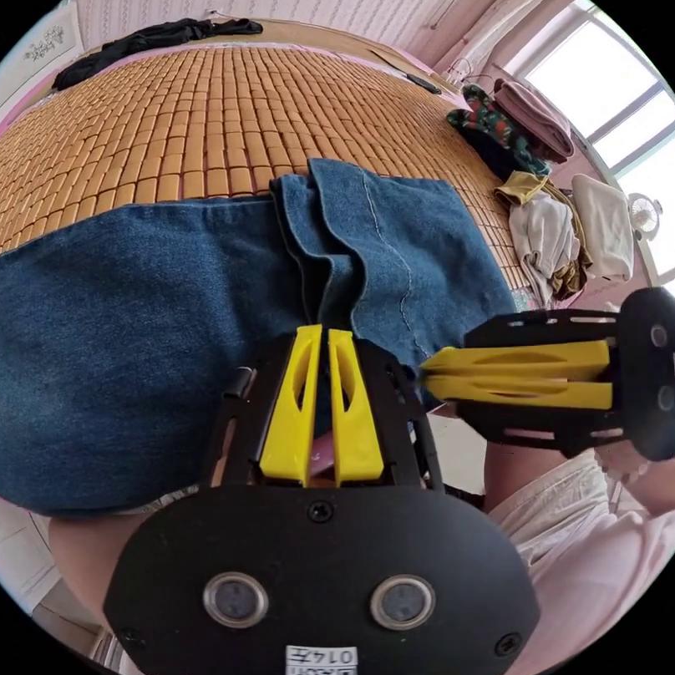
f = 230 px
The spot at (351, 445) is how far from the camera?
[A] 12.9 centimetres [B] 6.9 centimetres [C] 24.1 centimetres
[B] 6.9 centimetres

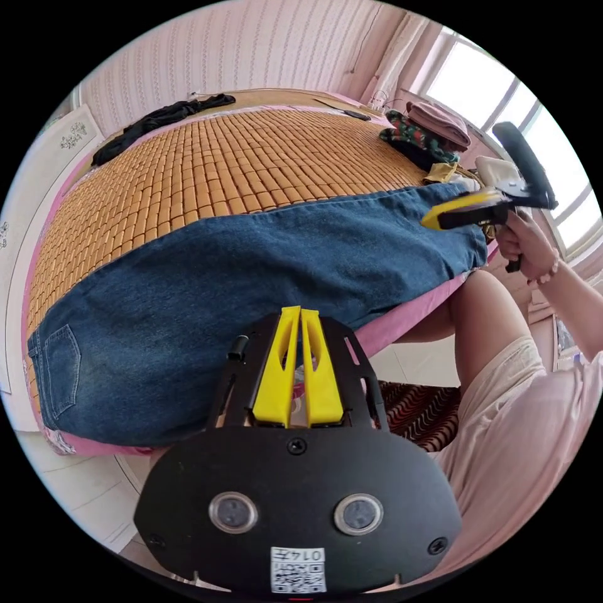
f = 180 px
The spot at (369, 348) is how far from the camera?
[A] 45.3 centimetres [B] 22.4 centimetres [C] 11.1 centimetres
[B] 22.4 centimetres

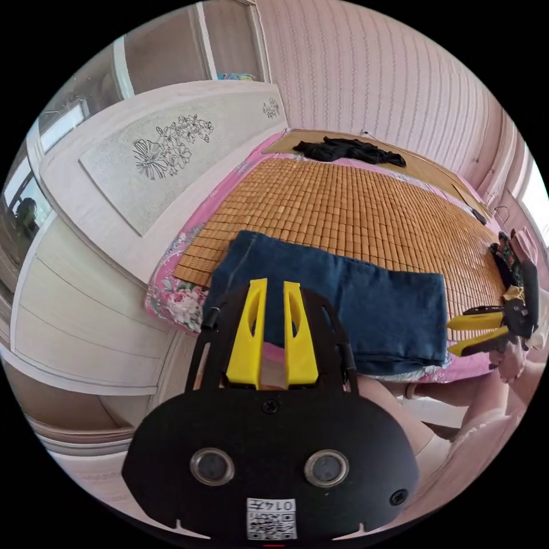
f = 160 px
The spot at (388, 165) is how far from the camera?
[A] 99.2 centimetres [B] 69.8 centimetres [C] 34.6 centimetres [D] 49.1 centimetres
[B] 69.8 centimetres

